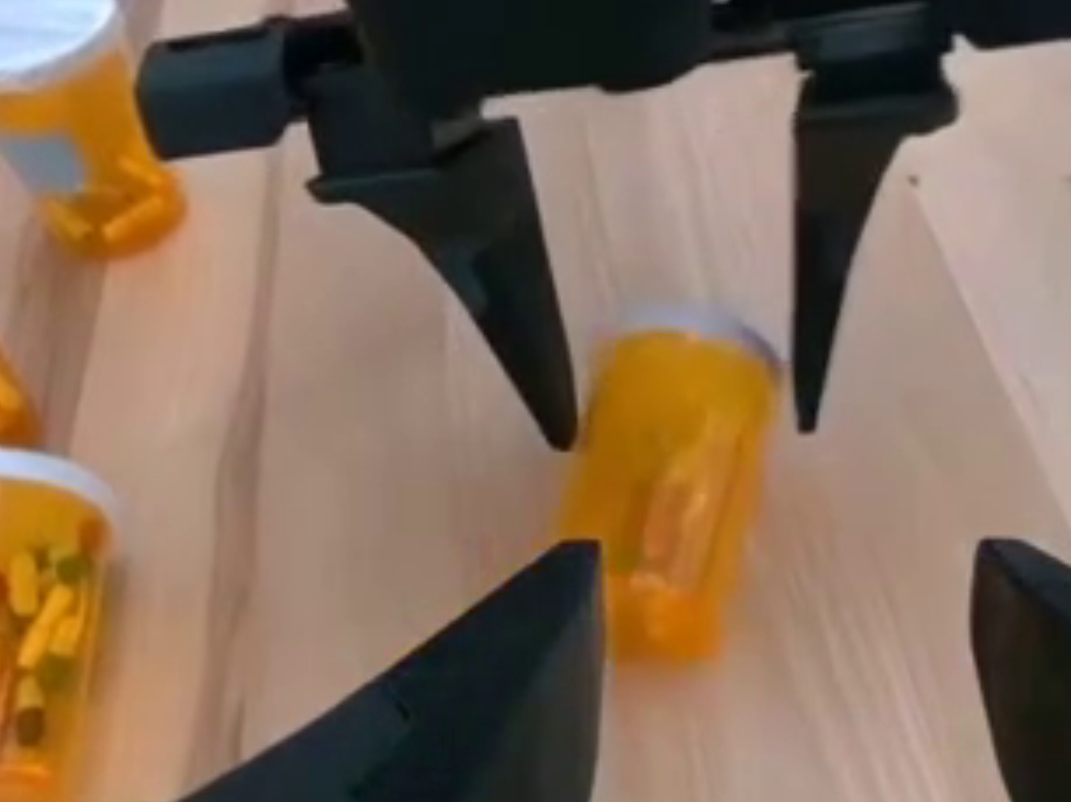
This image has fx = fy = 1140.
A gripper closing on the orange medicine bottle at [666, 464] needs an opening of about 39 mm.
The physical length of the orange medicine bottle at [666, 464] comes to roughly 75 mm.
